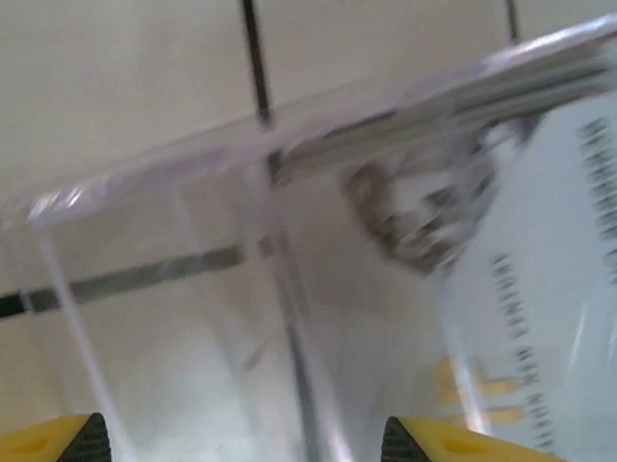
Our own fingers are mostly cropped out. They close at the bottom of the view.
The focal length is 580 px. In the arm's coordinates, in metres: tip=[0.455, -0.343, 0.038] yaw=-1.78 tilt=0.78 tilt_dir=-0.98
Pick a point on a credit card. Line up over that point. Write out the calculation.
Credit card: pixel (569, 272)
Going straight down, the gripper lands at: (178, 413)
Error right in the image ≈ 0.042 m
Error up in the image ≈ 0.027 m
Image right, in the arm's axes = (cos(yaw), sin(yaw)) = (cos(-1.78), sin(-1.78)) = (-0.208, -0.978)
Image up, in the arm's axes = (-sin(yaw), cos(yaw)) = (0.978, -0.208)
Move = error right × image right + error up × image up = 0.042 × (-0.208, -0.978) + 0.027 × (0.978, -0.208) = (0.018, -0.047) m
Target = tip + move = (0.455, -0.343) + (0.018, -0.047) = (0.473, -0.390) m
Length of the move = √(0.018² + (-0.047)²) = 0.050 m
Lined up before moving (within 0.02 m)? 0.050 ≥ 0.02, so no
